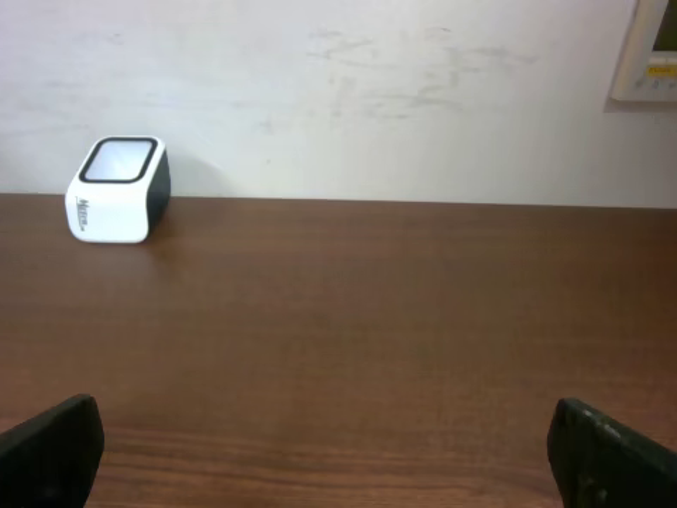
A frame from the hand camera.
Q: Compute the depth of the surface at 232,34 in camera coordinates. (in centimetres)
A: 53.4 cm
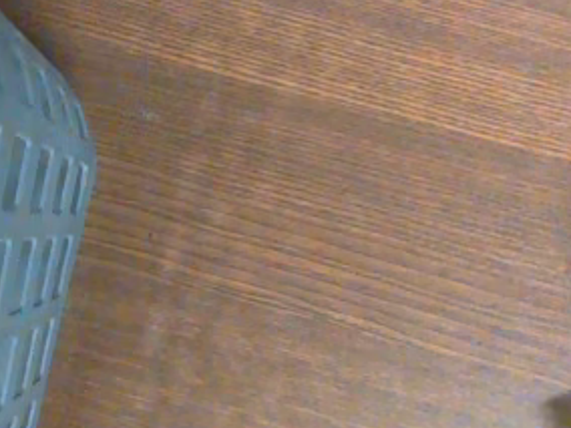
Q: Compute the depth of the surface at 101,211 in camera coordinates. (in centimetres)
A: 33.1 cm
